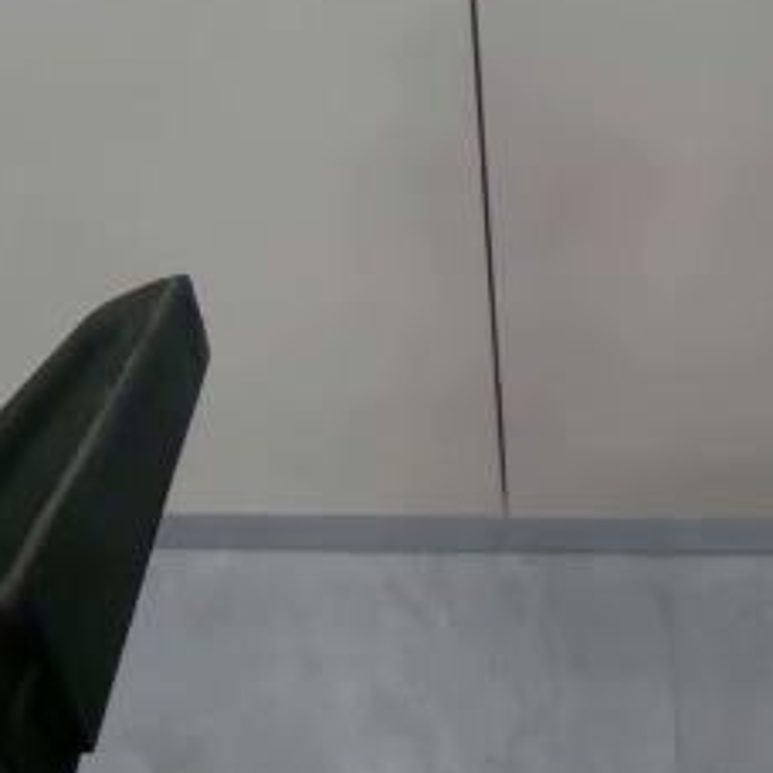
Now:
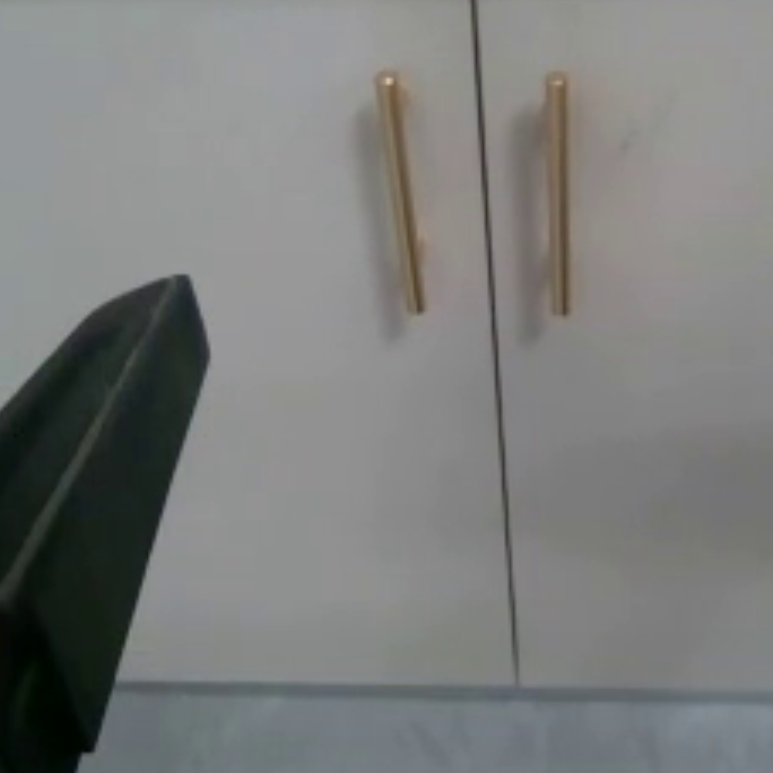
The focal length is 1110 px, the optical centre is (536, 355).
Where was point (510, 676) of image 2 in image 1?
[497, 500]
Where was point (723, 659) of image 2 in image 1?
[753, 476]
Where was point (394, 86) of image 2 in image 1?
out of view
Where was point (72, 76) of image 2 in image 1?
out of view
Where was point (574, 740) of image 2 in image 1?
[574, 596]
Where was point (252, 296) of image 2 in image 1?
out of view
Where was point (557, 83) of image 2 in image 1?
out of view
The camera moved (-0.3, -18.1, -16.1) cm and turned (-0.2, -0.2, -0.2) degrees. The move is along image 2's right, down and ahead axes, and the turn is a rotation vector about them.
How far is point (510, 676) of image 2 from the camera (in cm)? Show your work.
Same point in image 1: (497, 500)
Lens distortion: small
Corrected for the turn = (497, 500) rotated by (0.2, 0.2, 0.2) degrees = (500, 496)
Parallax in y = 496 - 676 = -180 px
Pixels from centre = 496 - 355 = 141 px
Depth = (focal length * move down - pixels from centre * move ahead) / parallax = (1110 * (-18.1) - 141 * (-16.1)) / (-180) = (-20091 - (-2270.1)) / (-180) = -17820.9 / (-180) = 99.0 cm
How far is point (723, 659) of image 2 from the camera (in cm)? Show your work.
Same point in image 1: (753, 476)
Lens distortion: small
Corrected for the turn = (753, 476) rotated by (0.2, 0.2, 0.2) degrees = (757, 473)
Parallax in y = 473 - 659 = -186 px
Pixels from centre = 473 - 355 = 118 px
Depth = (focal length * move down - pixels from centre * move ahead) / parallax = (1110 * (-18.1) - 118 * (-16.1)) / (-186) = (-20091 - (-1899.8)) / (-186) = -18191.2 / (-186) = 97.8 cm
